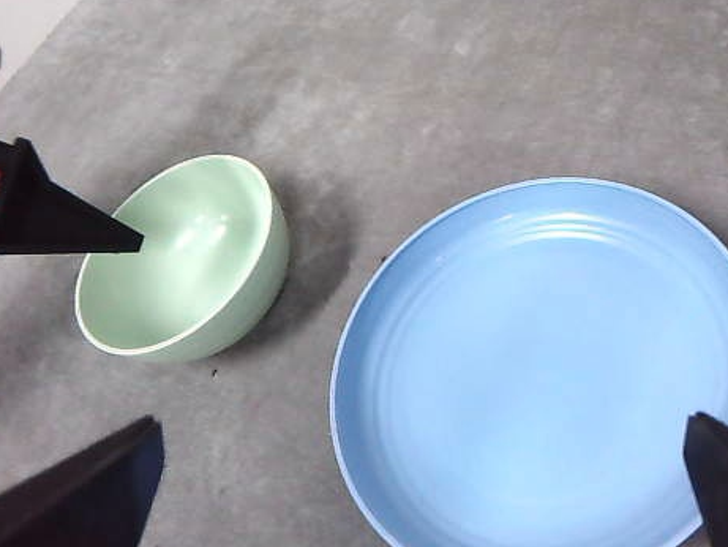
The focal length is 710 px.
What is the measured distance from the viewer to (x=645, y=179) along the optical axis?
14.32 inches

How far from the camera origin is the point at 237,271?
46.9 cm

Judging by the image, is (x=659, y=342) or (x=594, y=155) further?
(x=594, y=155)

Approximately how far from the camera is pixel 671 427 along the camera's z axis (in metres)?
0.293

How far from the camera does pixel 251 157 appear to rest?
52.4cm

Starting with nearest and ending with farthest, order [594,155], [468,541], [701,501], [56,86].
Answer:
[701,501] < [468,541] < [594,155] < [56,86]

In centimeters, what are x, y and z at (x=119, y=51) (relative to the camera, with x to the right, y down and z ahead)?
(-23.0, -21.0, 69.7)

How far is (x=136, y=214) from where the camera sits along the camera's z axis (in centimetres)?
48.2

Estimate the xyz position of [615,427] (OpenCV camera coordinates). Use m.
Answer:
(0.109, 0.067, 0.304)

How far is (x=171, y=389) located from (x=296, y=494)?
119 mm

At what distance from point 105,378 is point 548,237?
0.295m

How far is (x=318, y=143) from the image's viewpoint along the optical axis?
0.498 meters

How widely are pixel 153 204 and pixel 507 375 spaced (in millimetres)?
272

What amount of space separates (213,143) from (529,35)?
0.248 meters

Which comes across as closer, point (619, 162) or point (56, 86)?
point (619, 162)

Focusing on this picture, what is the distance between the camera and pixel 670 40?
401mm

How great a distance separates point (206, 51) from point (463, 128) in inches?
11.39

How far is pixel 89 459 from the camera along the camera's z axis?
4.25 inches

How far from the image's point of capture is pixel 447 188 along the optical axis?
42.3 cm

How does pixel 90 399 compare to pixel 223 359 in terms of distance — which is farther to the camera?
pixel 90 399

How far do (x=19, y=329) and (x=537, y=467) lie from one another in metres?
0.399

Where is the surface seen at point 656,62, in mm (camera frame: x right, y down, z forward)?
(168, -122, 398)

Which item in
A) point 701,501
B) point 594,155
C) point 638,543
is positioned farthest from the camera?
point 594,155
